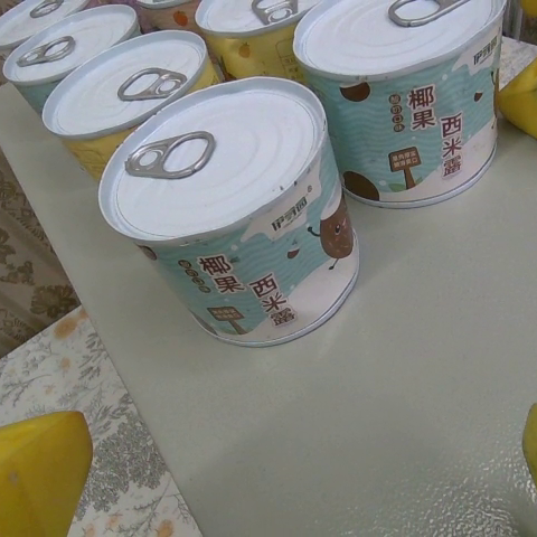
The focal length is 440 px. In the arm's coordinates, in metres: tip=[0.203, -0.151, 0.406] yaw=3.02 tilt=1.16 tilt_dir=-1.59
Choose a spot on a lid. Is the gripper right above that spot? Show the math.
Lid: at (241, 139)
Where the gripper would land: (341, 479)
Error right in the image ≈ -0.015 m
Error up in the image ≈ 0.086 m
Image right, in the arm's axes = (cos(yaw), sin(yaw)) = (cos(3.02), sin(3.02)) = (-0.993, 0.121)
Image up, in the arm's axes = (-sin(yaw), cos(yaw)) = (-0.121, -0.993)
Move = error right * image right + error up * image up = -0.015 * (-0.993, 0.121) + 0.086 * (-0.121, -0.993) = (0.004, -0.087) m
Goal = tip + move = (0.203, -0.151) + (0.004, -0.087) = (0.207, -0.238) m
Distance to move = sqrt(0.004^2 + (-0.087)^2) = 0.087 m
Lined up (within 0.02 m)? 0.087 >= 0.02, so no
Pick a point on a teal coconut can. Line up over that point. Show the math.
Teal coconut can: at (223, 187)
Where the gripper would land: (341, 479)
Error right in the image ≈ -0.019 m
Error up in the image ≈ 0.065 m
Image right, in the arm's axes = (cos(yaw), sin(yaw)) = (cos(3.02), sin(3.02)) = (-0.993, 0.121)
Image up, in the arm's axes = (-sin(yaw), cos(yaw)) = (-0.121, -0.993)
Move = error right * image right + error up * image up = -0.019 * (-0.993, 0.121) + 0.065 * (-0.121, -0.993) = (0.011, -0.067) m
Goal = tip + move = (0.203, -0.151) + (0.011, -0.067) = (0.214, -0.218) m
Distance to move = sqrt(0.011^2 + (-0.067)^2) = 0.068 m
Lined up before moving (within 0.02 m)? 0.068 >= 0.02, so no
